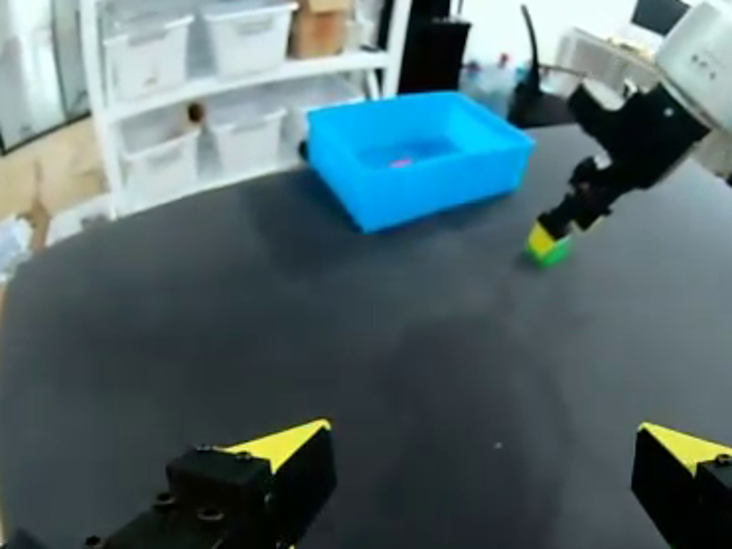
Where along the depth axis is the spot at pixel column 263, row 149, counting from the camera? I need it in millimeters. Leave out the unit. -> 1540
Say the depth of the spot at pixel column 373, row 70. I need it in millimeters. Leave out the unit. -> 1648
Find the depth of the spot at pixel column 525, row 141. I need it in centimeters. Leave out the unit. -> 45.4
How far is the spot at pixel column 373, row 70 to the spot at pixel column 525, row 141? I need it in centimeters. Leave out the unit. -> 140.2
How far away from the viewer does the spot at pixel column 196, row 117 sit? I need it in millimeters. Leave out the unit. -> 1294
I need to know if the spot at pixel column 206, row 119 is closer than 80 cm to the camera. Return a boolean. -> false
